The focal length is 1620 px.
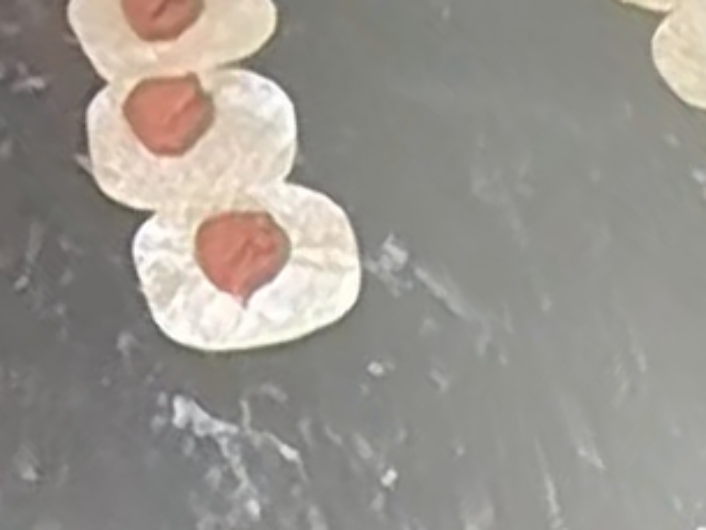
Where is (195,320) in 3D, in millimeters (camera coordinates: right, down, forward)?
(-60, 22, 638)

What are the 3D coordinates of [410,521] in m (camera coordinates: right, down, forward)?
(0.021, 0.092, 0.581)

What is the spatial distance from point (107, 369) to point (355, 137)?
0.152 metres

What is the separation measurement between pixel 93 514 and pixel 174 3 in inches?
9.87

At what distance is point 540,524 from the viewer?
57.8 cm

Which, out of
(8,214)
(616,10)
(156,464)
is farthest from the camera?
(616,10)

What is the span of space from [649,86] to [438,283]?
0.142m

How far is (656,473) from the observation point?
0.590 m

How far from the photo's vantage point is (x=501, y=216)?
2.210ft

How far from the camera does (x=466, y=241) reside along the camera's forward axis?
0.662m

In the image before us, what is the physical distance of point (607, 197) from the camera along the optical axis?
26.54 inches

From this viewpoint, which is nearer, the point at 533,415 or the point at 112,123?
the point at 533,415

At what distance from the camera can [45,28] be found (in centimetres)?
73.1

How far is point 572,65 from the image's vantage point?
2.353ft

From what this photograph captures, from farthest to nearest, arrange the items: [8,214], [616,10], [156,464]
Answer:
[616,10] > [8,214] > [156,464]

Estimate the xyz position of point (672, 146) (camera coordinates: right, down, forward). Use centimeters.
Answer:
(13.7, -5.1, 68.8)

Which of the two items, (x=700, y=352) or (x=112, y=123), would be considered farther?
(x=112, y=123)

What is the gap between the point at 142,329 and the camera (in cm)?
63.7

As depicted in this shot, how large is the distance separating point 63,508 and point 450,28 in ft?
0.926

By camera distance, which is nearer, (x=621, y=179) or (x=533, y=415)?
(x=533, y=415)

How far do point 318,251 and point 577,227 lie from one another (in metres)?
0.107

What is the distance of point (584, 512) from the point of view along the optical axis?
58.1cm

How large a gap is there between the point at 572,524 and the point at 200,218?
20.0 cm
